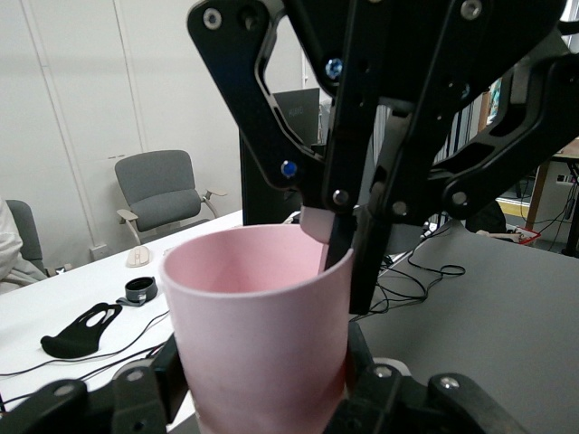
Prompt: Let me check the distance from the surface at (132, 57) to the surface at (325, 28). Use mm. No need to be exact. Return JSON.
Response: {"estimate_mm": 2274}

Prompt: Any cup in view? Return JSON.
Response: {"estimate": true}

Prompt: Estimate the distance from the camera to the surface at (226, 322). Use mm. No need to be exact. Return JSON.
Response: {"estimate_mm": 94}

